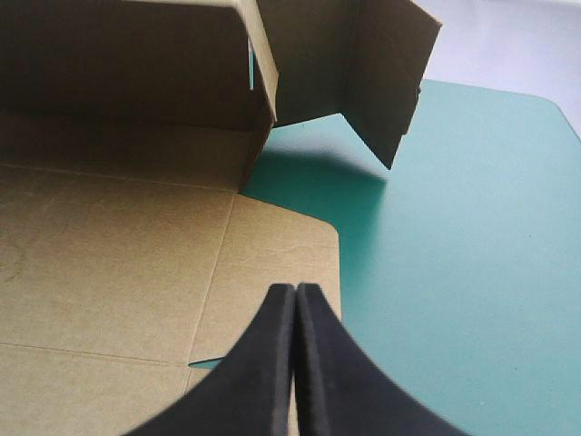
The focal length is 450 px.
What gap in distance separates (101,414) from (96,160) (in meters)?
0.263

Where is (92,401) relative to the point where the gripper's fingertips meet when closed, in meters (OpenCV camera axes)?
(-0.115, 0.085, 0.139)

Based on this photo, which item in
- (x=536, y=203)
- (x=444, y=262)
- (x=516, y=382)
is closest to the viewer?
(x=516, y=382)

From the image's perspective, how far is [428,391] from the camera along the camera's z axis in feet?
0.936

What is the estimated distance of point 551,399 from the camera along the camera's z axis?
28.9 centimetres

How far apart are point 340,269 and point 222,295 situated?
0.317 ft

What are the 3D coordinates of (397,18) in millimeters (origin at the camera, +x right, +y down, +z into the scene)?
(88, -145, 368)

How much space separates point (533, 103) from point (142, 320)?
24.41 inches

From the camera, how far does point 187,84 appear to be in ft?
1.452

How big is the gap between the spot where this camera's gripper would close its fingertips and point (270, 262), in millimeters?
237

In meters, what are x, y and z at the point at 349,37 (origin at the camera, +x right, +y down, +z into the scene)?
(0.059, -0.155, 0.439)

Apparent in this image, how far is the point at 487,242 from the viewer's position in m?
0.405

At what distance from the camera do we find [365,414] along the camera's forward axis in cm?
6.5

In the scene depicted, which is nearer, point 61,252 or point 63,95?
point 61,252

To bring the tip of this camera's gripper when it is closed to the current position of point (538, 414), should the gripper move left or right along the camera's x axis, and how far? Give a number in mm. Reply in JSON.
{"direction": "right", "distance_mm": 153}

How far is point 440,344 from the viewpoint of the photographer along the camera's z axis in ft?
1.029

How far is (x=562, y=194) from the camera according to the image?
47.5cm

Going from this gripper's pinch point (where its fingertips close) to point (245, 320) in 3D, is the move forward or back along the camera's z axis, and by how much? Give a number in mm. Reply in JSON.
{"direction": "forward", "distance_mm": 191}

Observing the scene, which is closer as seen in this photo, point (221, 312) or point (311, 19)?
point (221, 312)

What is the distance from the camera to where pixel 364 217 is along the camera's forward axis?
16.36 inches

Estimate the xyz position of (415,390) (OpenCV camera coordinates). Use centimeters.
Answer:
(7.9, 12.2, 28.5)

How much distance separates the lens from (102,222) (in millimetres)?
379

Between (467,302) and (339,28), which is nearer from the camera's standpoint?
(467,302)

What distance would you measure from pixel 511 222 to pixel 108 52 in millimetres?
407

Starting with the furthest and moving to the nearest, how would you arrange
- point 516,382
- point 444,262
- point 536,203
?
point 536,203 → point 444,262 → point 516,382

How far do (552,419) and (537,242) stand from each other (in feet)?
0.570

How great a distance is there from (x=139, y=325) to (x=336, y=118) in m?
0.362
